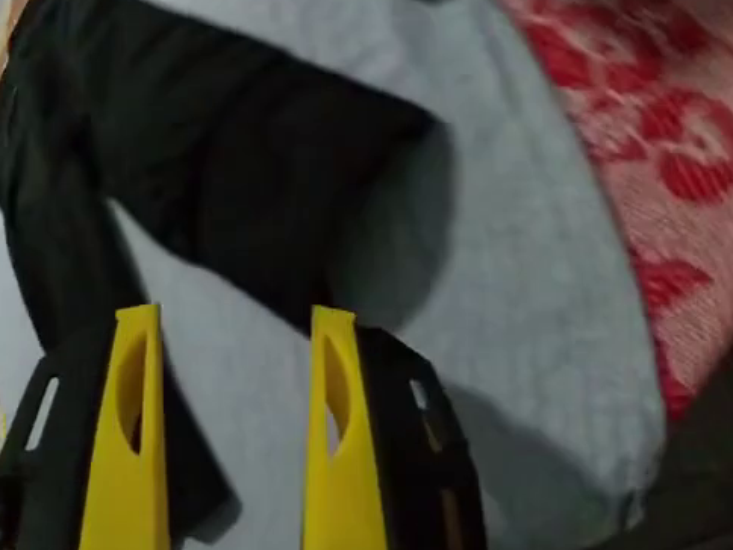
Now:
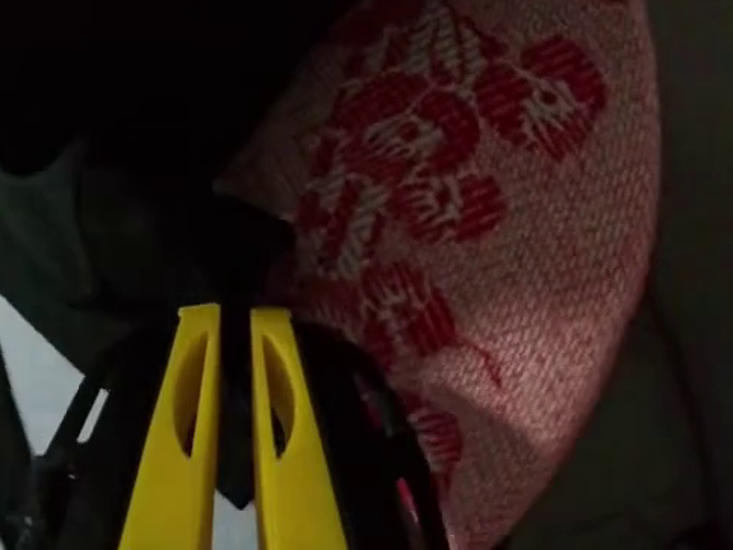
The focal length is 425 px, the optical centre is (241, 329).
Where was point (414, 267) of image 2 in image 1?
[660, 1]
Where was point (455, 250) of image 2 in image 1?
out of view
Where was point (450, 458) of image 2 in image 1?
out of view
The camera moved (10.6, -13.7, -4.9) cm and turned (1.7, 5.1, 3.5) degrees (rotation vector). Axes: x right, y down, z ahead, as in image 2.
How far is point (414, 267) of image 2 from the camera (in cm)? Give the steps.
In image 1: (660, 1)
Lens distortion: too large to triangulate
Depth by eye: about 17.0 cm
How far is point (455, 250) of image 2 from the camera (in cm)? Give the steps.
In image 1: out of view, so can't triangulate
Depth by eye: about 15.9 cm
